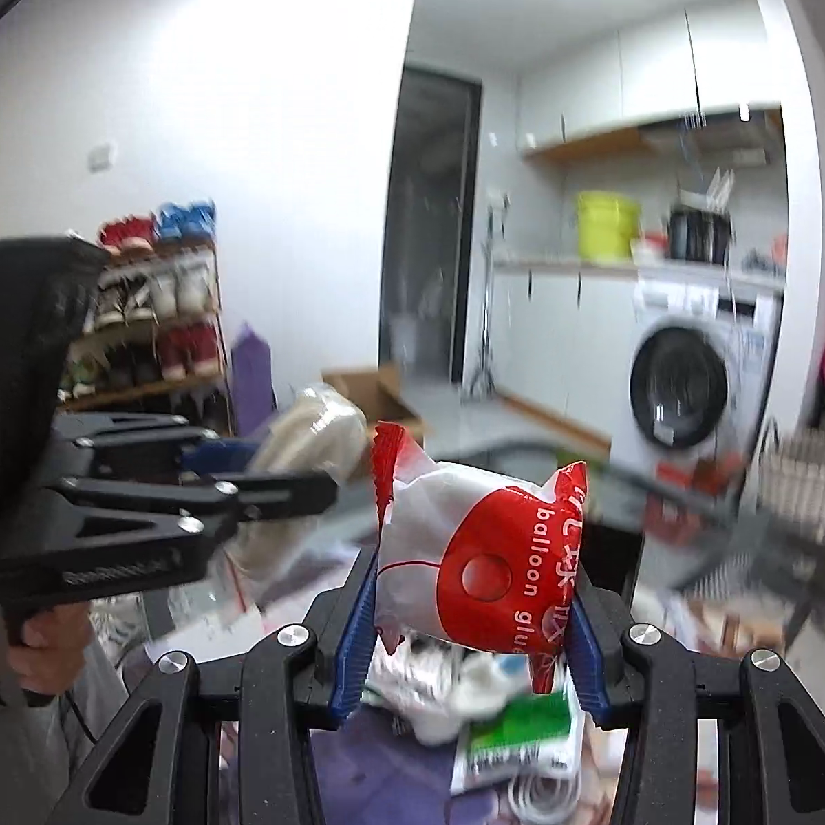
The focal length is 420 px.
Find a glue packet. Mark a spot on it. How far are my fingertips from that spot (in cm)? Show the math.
Where the fingertips would meet: pixel (472, 567), depth ≈ 12.9 cm
Glue packet: pixel (479, 550), depth ≈ 9.6 cm
Forward = object depth - fingertip depth = 9.6 - 12.9 = -3.3 cm
Right of the fingertips ≈ 0.2 cm
Down from the fingertips ≈ -1.4 cm
Distance = sqrt(forward^2 + right^2 + down^2) = sqrt((-3.3)^2 + 0.2^2 + (-1.4)^2) = 3.6 cm
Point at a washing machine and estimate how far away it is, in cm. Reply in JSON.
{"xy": [705, 342], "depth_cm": 115.7}
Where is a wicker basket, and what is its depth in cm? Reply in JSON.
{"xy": [823, 479], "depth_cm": 75.2}
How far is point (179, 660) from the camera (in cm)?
6.3
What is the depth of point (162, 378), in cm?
103.6
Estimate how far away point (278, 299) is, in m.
1.338
